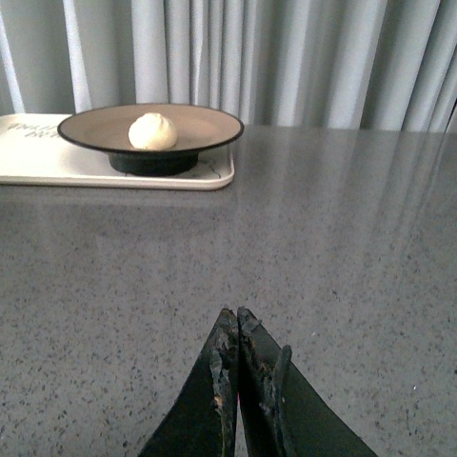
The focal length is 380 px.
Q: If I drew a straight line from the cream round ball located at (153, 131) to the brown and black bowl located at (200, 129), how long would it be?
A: 9.6 cm
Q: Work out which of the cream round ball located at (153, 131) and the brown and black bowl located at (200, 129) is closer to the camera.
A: the cream round ball
